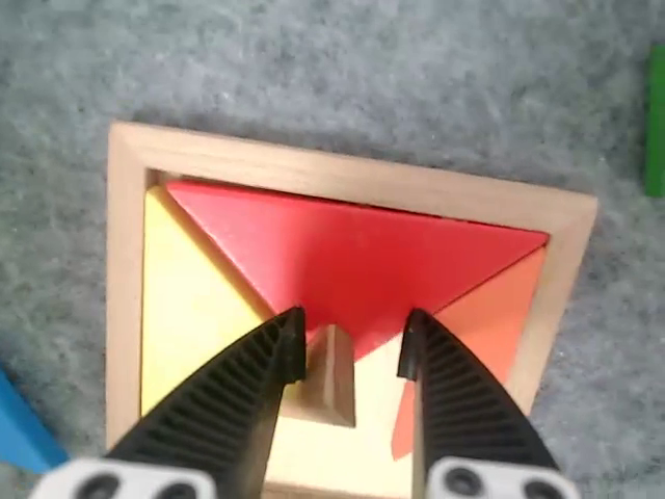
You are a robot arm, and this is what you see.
camera depth of the tray @ (343, 179) (millimeters) ... 116
line length point (622, 129) to the tray @ (343, 179) (millimeters) ... 72
point (59, 390) or point (189, 245) nearer camera ... point (189, 245)
point (249, 318) distance to camera (millimeters) ... 129
point (189, 245)–point (150, 199) distance (millimeters) ... 15
distance camera to point (622, 129) (millimeters) ... 119
